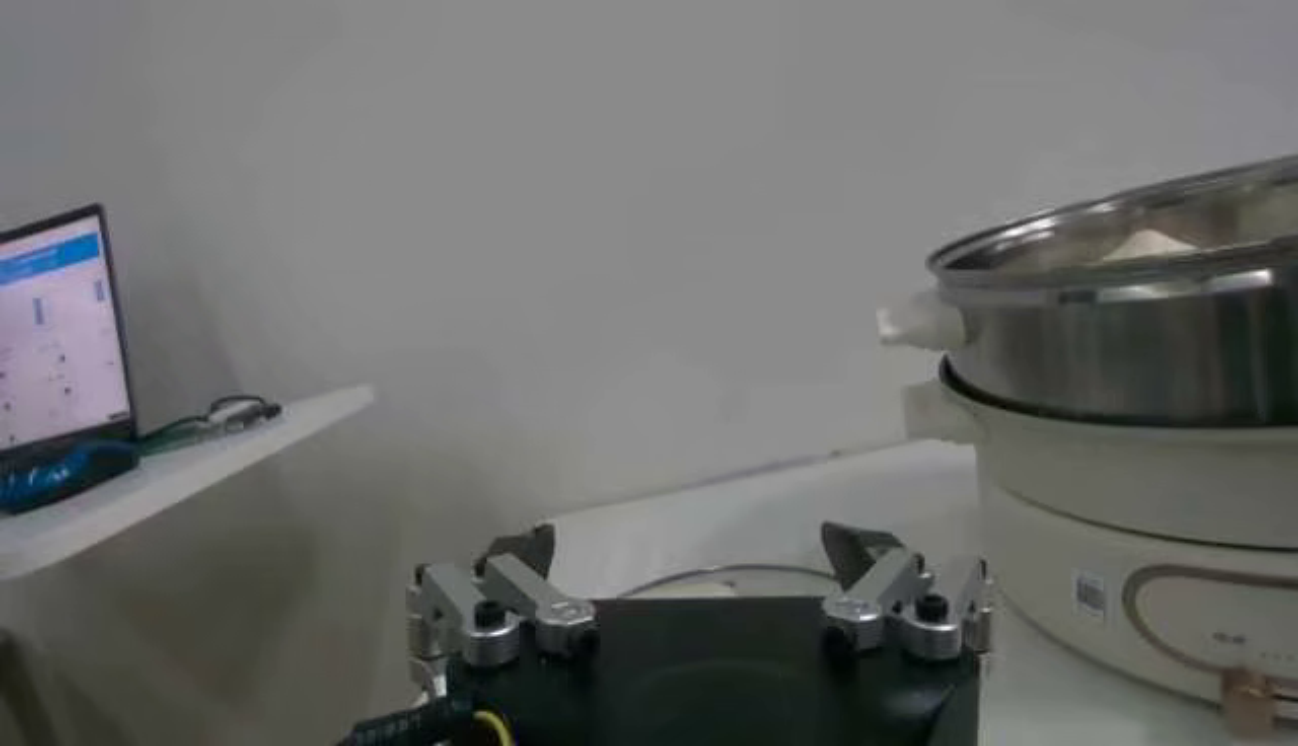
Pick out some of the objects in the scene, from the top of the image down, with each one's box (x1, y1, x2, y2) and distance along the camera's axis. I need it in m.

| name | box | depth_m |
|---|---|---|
| stainless steel steamer pot | [880, 156, 1298, 428] | 0.259 |
| white electric cooker | [878, 158, 1298, 734] | 0.281 |
| laptop | [0, 205, 138, 503] | 0.684 |
| white food item | [1095, 229, 1199, 264] | 0.420 |

